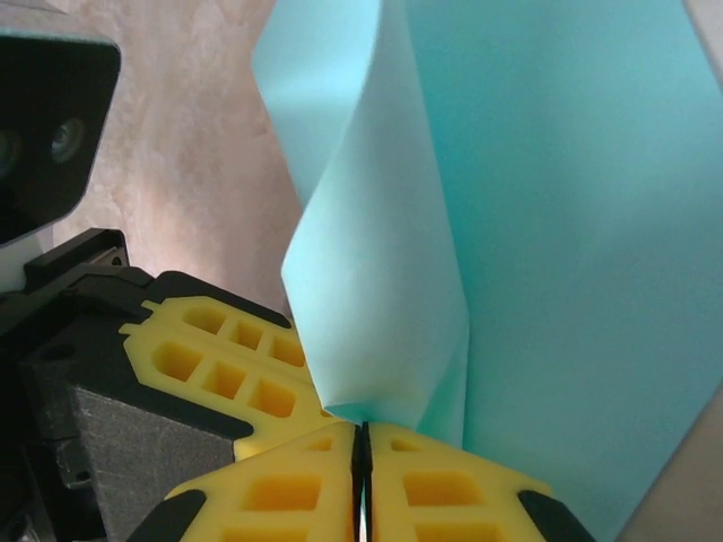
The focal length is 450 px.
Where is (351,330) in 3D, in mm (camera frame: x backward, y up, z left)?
(-80, -10, 2)

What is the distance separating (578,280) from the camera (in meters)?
0.079

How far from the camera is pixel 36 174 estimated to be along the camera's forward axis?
0.088 meters

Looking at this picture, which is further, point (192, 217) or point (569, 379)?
point (192, 217)

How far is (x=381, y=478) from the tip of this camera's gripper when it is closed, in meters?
0.027

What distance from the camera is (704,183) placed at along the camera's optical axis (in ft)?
0.212

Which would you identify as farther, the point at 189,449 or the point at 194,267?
the point at 194,267

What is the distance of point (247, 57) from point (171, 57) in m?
0.080

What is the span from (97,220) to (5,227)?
0.297 metres

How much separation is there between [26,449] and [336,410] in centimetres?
6.9

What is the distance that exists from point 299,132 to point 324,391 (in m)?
0.083

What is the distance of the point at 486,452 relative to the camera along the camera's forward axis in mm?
96

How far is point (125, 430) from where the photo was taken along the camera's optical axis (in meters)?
0.087

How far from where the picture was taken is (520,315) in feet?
0.288

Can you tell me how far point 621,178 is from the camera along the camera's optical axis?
2.86 inches

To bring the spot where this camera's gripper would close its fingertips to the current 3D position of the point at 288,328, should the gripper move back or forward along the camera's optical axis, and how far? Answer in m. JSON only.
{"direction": "forward", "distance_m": 0.034}

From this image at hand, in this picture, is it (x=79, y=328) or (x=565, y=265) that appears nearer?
(x=565, y=265)

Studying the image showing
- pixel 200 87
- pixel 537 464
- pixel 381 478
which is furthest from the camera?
pixel 200 87

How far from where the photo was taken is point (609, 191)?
74 mm

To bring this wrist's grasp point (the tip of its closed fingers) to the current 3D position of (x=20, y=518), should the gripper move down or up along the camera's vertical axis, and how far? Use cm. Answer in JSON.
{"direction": "down", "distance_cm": 2.2}

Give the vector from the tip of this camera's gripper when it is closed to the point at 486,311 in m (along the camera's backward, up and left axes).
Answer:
(0.000, 0.028, -0.026)

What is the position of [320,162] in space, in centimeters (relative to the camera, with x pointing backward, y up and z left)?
(-12.9, 3.3, 1.2)

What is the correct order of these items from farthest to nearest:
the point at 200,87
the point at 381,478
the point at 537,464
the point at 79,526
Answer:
the point at 200,87, the point at 79,526, the point at 537,464, the point at 381,478

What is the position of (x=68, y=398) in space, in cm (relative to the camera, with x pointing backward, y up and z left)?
(-8.8, -2.4, 5.9)

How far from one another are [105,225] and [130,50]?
0.129 meters

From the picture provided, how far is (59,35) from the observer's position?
0.077 meters

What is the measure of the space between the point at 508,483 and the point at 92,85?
4.21 inches
